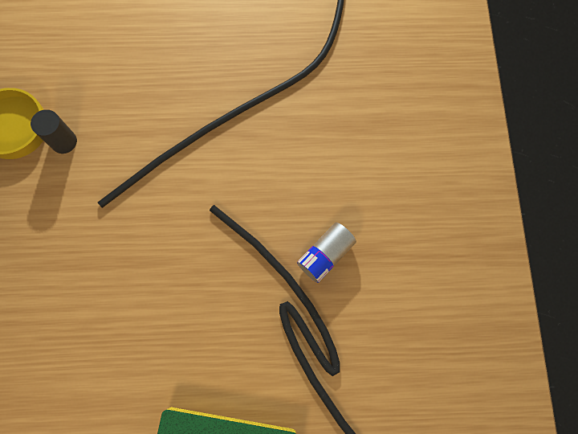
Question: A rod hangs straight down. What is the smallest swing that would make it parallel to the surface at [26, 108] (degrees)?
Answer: 90

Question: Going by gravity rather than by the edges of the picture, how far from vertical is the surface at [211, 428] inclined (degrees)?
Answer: 90

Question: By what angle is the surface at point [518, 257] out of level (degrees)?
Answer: 0

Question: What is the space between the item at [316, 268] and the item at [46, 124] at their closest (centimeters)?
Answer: 23.7

